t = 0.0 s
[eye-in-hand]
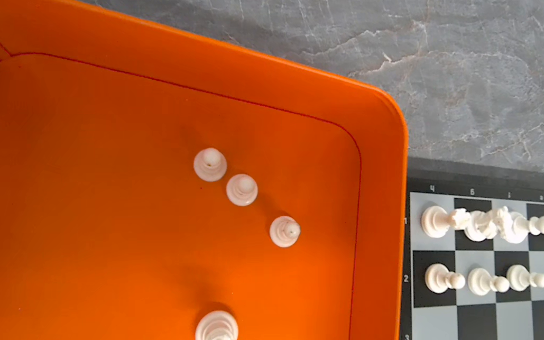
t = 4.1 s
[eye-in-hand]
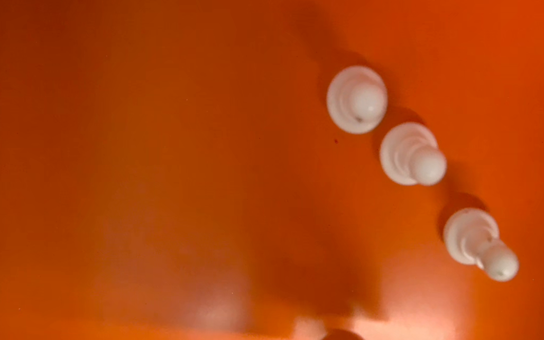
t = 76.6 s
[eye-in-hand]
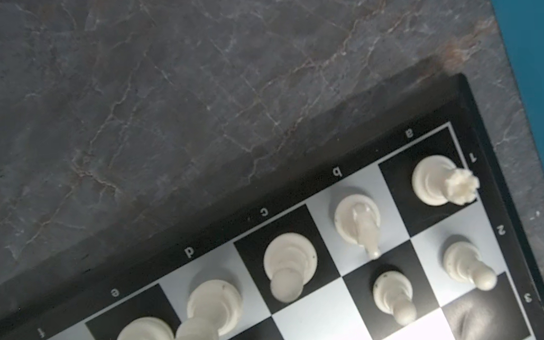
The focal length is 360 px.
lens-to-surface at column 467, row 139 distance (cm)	12.9
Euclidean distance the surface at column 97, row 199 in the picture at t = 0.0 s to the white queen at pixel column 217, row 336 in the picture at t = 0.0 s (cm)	8.4
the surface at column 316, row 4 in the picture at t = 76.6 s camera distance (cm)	14.9
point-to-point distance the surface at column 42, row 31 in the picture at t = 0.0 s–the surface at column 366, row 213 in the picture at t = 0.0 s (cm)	16.2
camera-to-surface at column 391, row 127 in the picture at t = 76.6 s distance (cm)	13.2
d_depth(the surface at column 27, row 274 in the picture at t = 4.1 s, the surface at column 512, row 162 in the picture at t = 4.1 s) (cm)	2.5
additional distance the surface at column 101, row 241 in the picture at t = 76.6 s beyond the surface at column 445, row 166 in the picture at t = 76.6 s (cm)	4.0
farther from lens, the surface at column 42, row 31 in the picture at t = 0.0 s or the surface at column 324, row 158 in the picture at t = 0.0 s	surface at column 324, row 158 in the picture at t = 0.0 s
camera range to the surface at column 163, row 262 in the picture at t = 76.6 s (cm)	14.4
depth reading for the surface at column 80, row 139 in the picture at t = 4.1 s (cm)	10.8
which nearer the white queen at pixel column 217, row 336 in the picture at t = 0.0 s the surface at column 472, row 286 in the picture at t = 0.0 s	white queen at pixel column 217, row 336 in the picture at t = 0.0 s
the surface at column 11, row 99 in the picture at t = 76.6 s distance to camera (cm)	16.4
